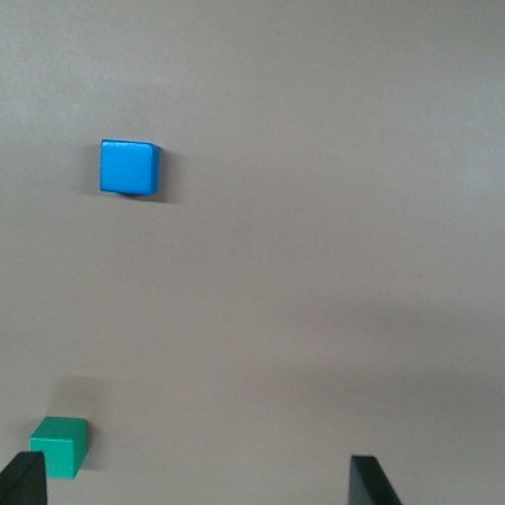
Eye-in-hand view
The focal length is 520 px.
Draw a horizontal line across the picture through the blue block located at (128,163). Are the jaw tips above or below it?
below
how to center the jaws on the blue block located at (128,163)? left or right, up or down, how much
3.6 inches left, then 5.2 inches up
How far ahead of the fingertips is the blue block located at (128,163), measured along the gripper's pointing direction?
13.9 inches
